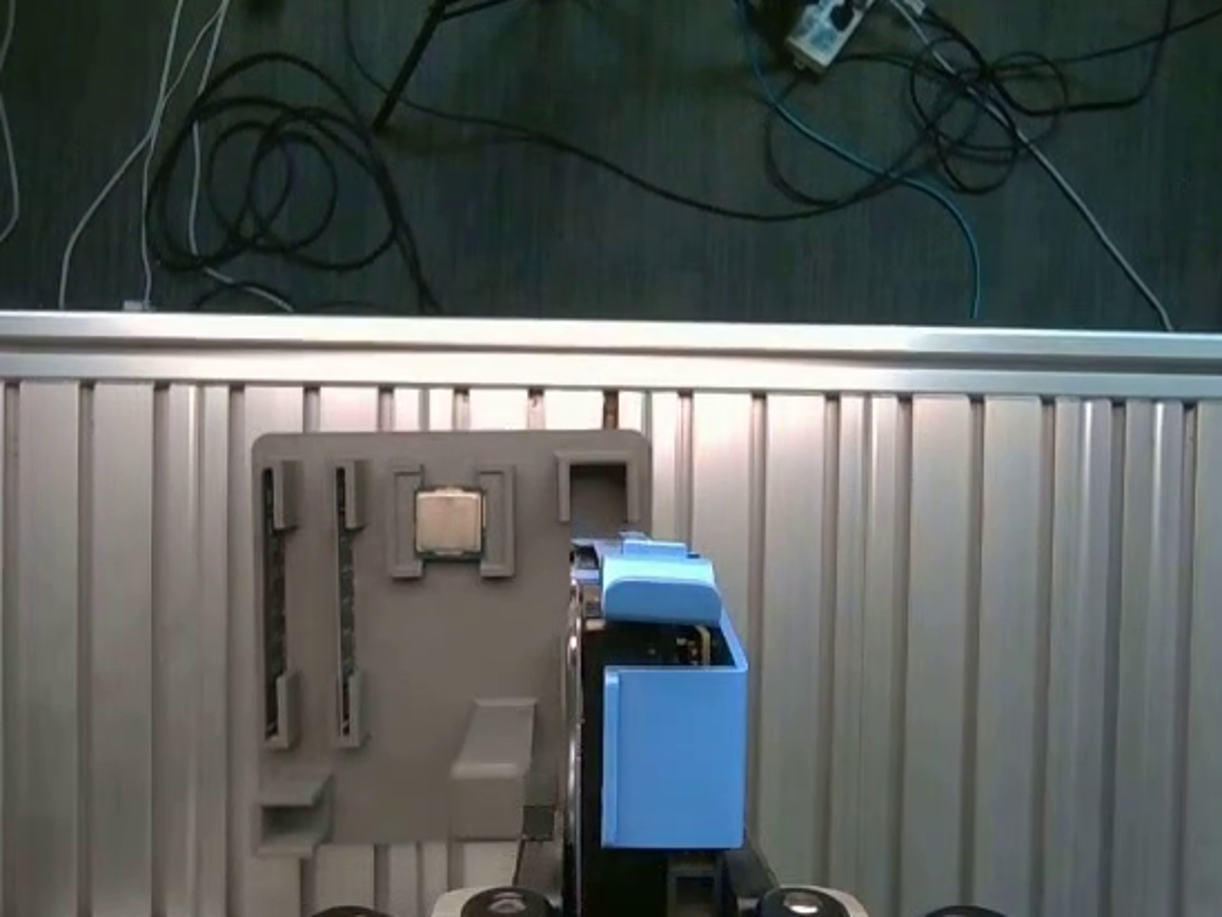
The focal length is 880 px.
To place the blue bracket at the small square chip, the robot would have to move it horizontally to the left in the image.
Sliding the blue bracket over to the small square chip would move it in the image in this vertical direction: up.
In the frame, the blue bracket relative to the grey tray at <377, 693> is on the right.
The vertical direction in the picture that takes the small square chip to the grey tray at <377, 693> is down.
toward the grey tray at <377, 693>, the camera-relative depth direction for the blue bracket: farther
